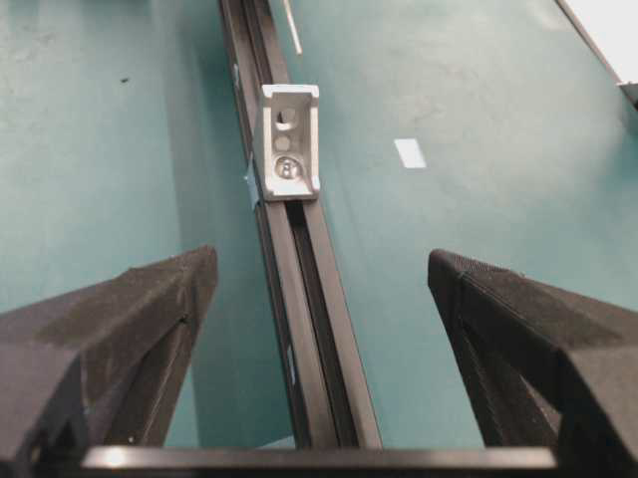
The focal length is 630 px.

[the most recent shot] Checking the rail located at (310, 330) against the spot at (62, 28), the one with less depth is the rail located at (310, 330).
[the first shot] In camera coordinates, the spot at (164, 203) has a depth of 24.9 cm.
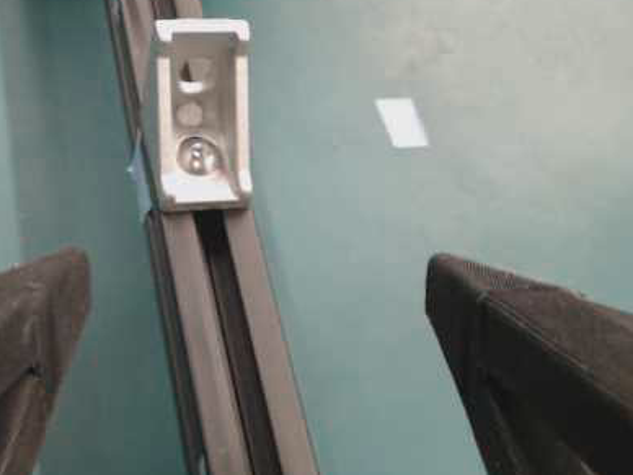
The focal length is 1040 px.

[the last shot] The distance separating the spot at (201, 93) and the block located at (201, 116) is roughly 0.5 cm.
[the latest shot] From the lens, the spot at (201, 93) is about 21.2 cm away.
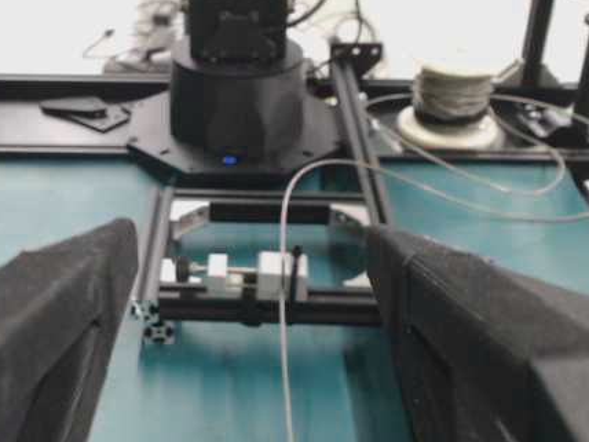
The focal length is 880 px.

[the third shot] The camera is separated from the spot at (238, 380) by 55.1 cm.
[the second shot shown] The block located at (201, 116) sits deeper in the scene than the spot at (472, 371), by 6.1 cm.
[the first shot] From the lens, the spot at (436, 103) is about 31.0 cm away.
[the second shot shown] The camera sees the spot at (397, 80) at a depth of 29.5 cm.
